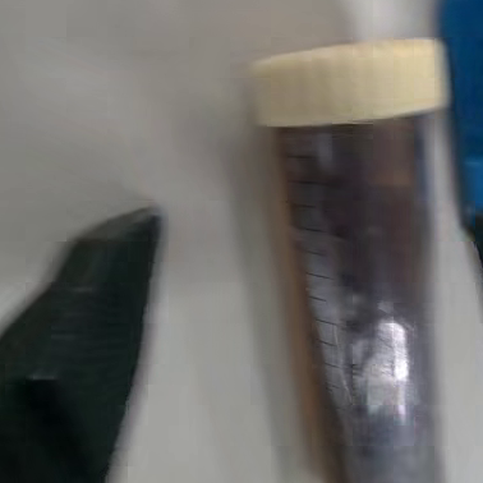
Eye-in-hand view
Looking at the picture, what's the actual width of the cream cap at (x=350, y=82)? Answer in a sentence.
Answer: For the cream cap at (x=350, y=82), the width is 0.013 m.
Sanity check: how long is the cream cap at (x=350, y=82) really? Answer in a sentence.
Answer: The maximum extent of the cream cap at (x=350, y=82) is roughly 0.036 m.
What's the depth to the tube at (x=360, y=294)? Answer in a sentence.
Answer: From where the picture was taken, the tube at (x=360, y=294) is about 0.095 m away.
